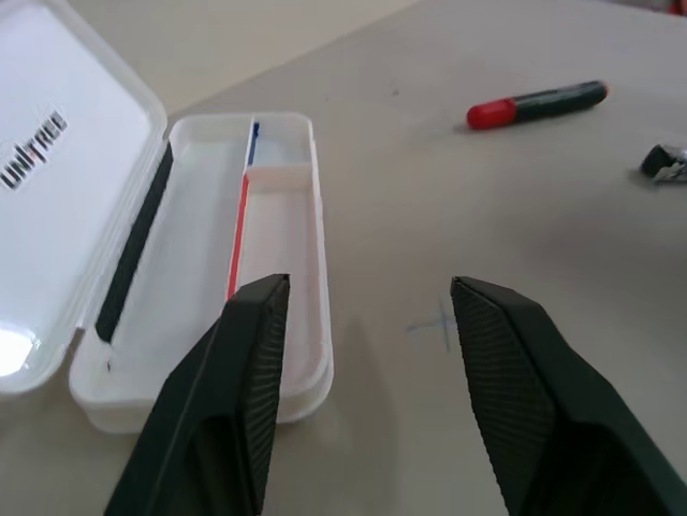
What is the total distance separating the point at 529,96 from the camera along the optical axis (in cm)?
29.9

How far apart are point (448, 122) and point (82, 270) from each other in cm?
25.9

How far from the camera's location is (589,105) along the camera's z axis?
1.039 feet

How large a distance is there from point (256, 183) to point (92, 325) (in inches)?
4.46

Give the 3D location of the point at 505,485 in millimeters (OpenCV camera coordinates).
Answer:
(28, 39, 73)

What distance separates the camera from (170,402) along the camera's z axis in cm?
6.3

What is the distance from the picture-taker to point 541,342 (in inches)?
2.66

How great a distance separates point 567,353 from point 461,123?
28.0cm

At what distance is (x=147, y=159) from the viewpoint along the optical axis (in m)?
0.231

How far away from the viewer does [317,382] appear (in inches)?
5.91

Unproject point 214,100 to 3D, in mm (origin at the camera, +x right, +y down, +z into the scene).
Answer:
(-113, -139, 367)

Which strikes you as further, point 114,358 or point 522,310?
point 114,358

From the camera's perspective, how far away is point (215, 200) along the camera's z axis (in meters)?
0.243

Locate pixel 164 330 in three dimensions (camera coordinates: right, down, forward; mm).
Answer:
(-78, 31, 184)

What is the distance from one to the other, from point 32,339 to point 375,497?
0.129 meters

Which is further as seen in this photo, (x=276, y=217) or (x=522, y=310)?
(x=276, y=217)

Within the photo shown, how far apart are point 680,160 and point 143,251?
0.995 feet

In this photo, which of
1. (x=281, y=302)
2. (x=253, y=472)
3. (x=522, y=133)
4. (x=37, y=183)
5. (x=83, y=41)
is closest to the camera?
(x=253, y=472)

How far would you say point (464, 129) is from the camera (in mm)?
309

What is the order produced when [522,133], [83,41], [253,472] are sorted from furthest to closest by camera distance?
[522,133] > [83,41] > [253,472]

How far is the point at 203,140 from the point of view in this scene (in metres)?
0.287

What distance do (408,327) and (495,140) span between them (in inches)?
7.10

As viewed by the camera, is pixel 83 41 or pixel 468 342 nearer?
pixel 468 342
